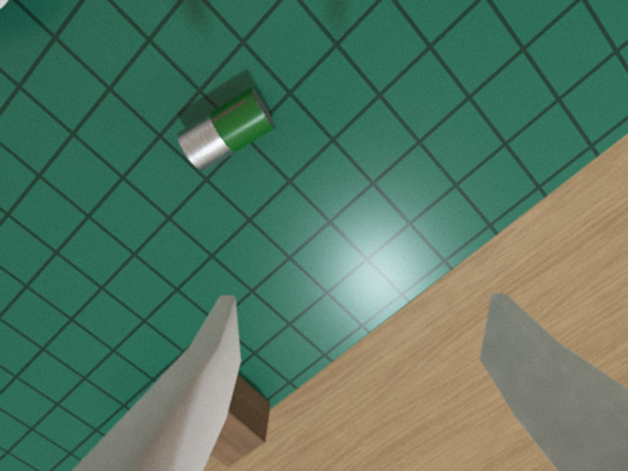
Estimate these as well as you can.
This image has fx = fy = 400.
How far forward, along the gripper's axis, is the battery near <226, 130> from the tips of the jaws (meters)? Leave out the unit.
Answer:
0.138
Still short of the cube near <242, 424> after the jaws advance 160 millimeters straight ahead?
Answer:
no
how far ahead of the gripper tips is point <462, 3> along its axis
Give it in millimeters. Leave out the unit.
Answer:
163
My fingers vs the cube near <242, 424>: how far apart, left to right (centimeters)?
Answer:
left by 6.1
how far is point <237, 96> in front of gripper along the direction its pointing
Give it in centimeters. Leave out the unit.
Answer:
14.6
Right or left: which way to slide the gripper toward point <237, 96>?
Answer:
left
